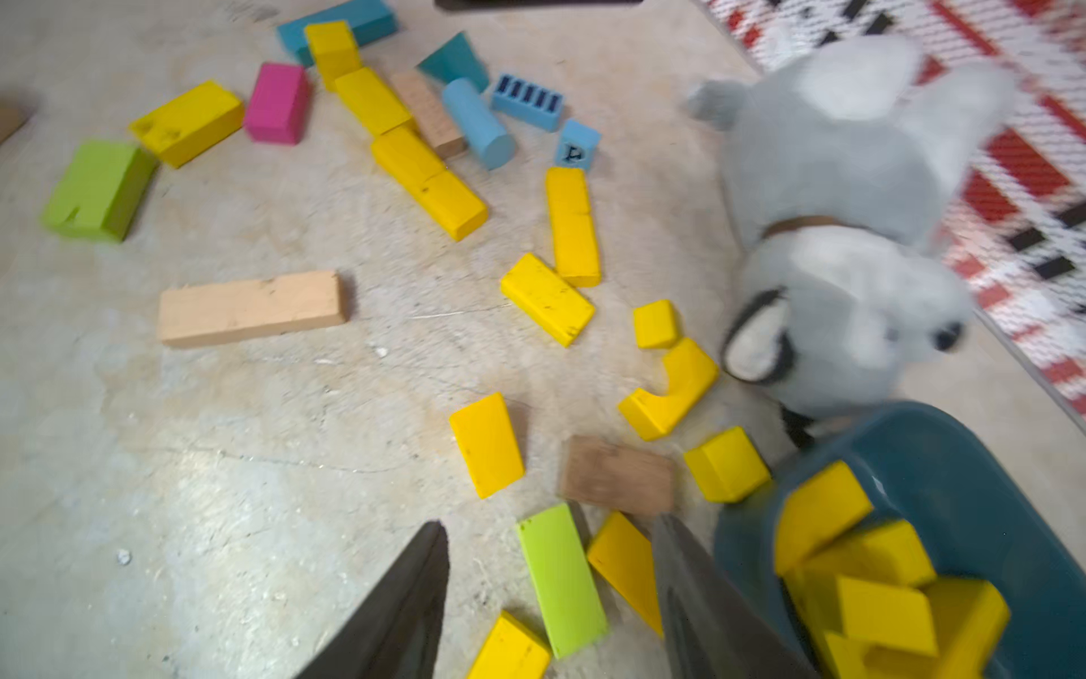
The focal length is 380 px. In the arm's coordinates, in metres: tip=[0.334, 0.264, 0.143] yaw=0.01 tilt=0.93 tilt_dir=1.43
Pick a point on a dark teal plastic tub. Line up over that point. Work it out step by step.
Dark teal plastic tub: pixel (933, 479)
Going straight down, the gripper lands at: (502, 541)
Offset right in the picture ≈ 0.252 m
Offset up in the picture ≈ 0.031 m
Picture right, in the arm's axes = (cos(yaw), sin(yaw)) = (cos(0.01), sin(0.01)) = (1.000, 0.010)
Picture up, in the arm's axes = (-sin(yaw), cos(yaw)) = (-0.010, 1.000)
Move = offset right × picture right + offset up × picture up = 0.252 × (1.000, 0.010) + 0.031 × (-0.010, 1.000) = (0.252, 0.034) m
New position = tip + move = (0.334, 0.264) + (0.252, 0.034) = (0.586, 0.298) m
Distance to move = √(0.252² + 0.034²) = 0.254 m
Lined up already (within 0.02 m)? 0.254 ≥ 0.02, so no
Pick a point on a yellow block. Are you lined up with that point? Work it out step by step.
Yellow block: pixel (186, 125)
Going straight down, the gripper lands at: (502, 541)
Offset right in the picture ≈ -0.224 m
Offset up in the picture ≈ 0.227 m
Picture right, in the arm's axes = (cos(yaw), sin(yaw)) = (cos(0.01), sin(0.01)) = (1.000, 0.010)
Picture up, in the arm's axes = (-sin(yaw), cos(yaw)) = (-0.010, 1.000)
Move = offset right × picture right + offset up × picture up = -0.224 × (1.000, 0.010) + 0.227 × (-0.010, 1.000) = (-0.226, 0.225) m
New position = tip + move = (0.334, 0.264) + (-0.226, 0.225) = (0.108, 0.489) m
Distance to move = √((-0.226)² + 0.225²) = 0.319 m
Lined up (within 0.02 m)? 0.319 ≥ 0.02, so no
